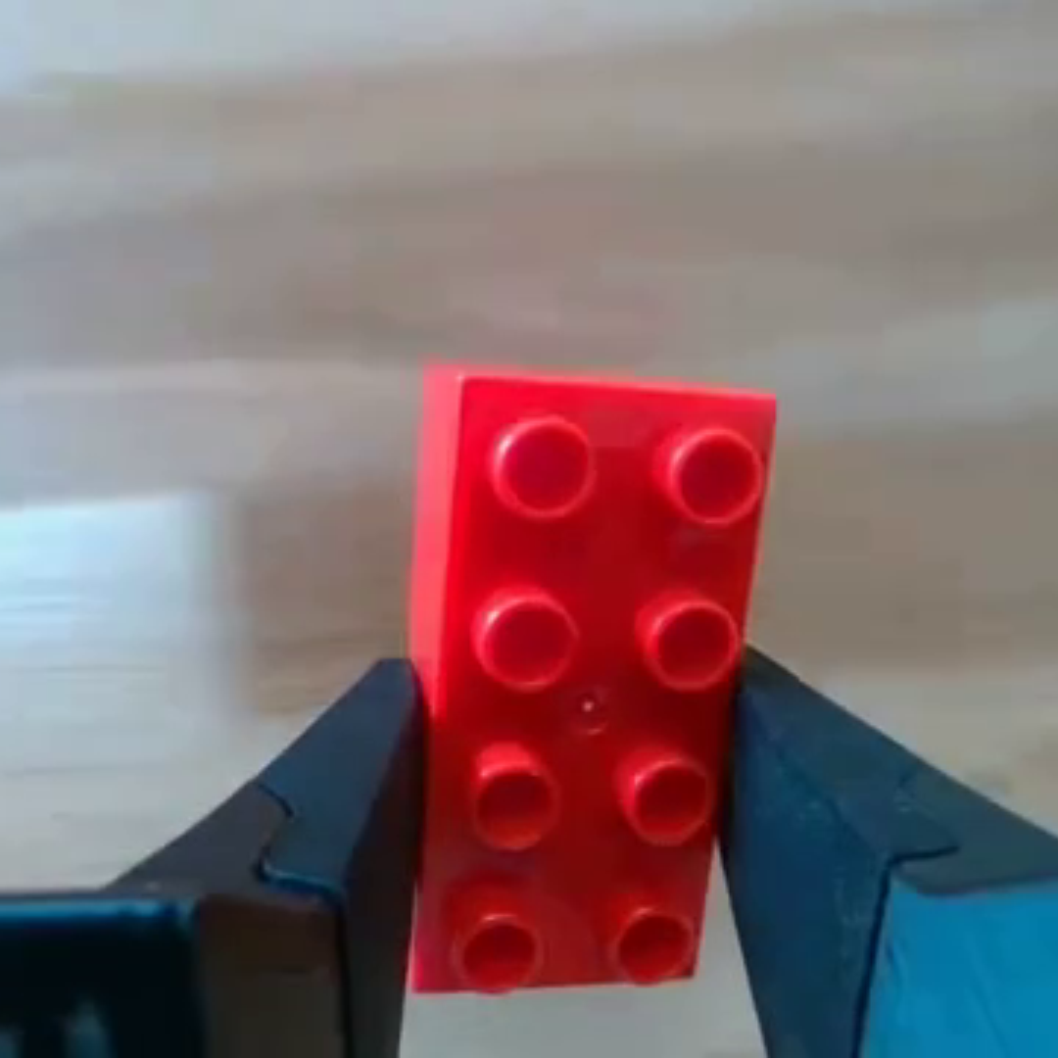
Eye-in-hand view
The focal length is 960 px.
1. How long is the glossy red block, as best you can tell?
A) 25.2 cm
B) 2.8 cm
C) 12.1 cm
D) 5.8 cm
D) 5.8 cm
2. Can I get the width of the glossy red block?
A) 1.0 cm
B) 1.7 cm
C) 2.9 cm
D) 0.6 cm
C) 2.9 cm
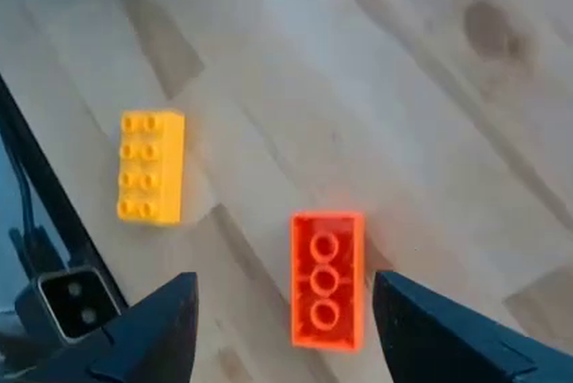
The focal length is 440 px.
3. How long is the orange-red block, as best you can tell?
A) 6.5 cm
B) 9.7 cm
C) 4.3 cm
A) 6.5 cm
4. Can I get the width of the yellow two-by-four brick?
A) 3.5 cm
B) 6.5 cm
A) 3.5 cm
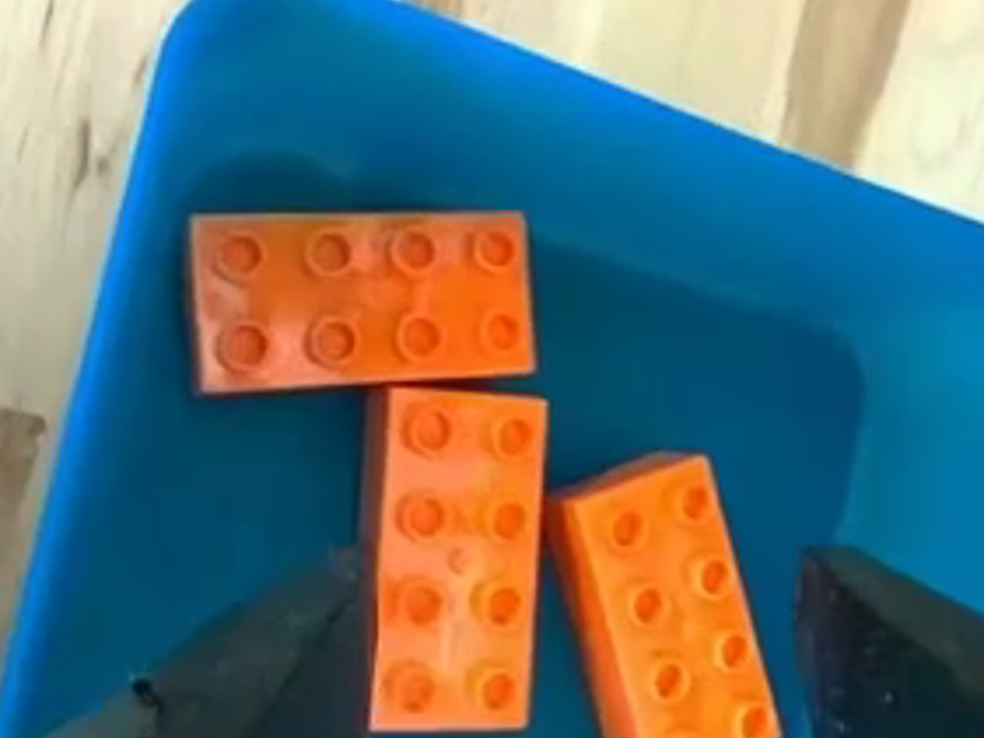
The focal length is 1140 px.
5. How long is the orange two-by-four brick @ (341, 299), as best you can tell?
A) 6.2 cm
B) 10.5 cm
A) 6.2 cm
6. Can I get the width of the orange two-by-four brick @ (341, 299)?
A) 1.6 cm
B) 5.9 cm
C) 3.1 cm
C) 3.1 cm
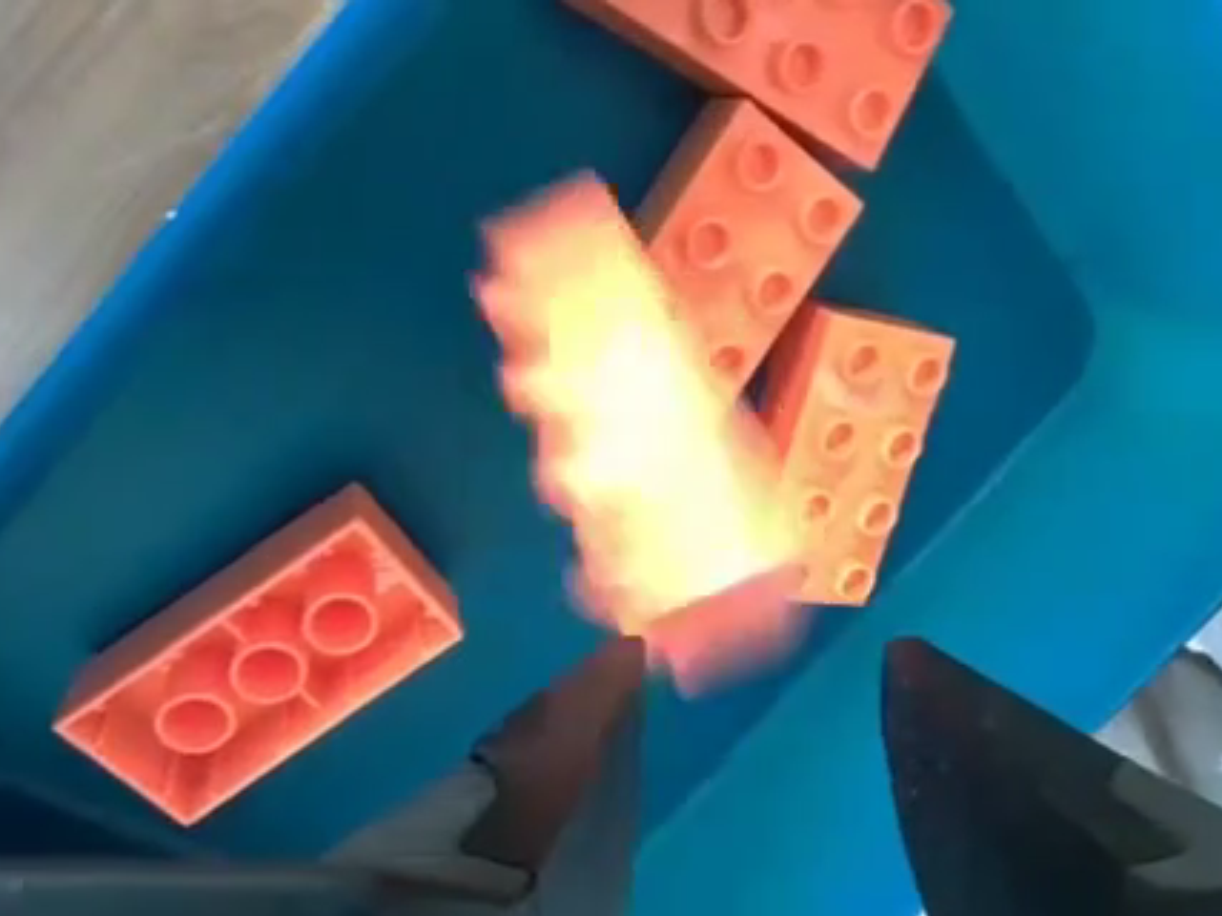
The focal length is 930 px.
7. Can I get the width of the red block @ (321, 619)?
A) 6.9 cm
B) 3.6 cm
B) 3.6 cm
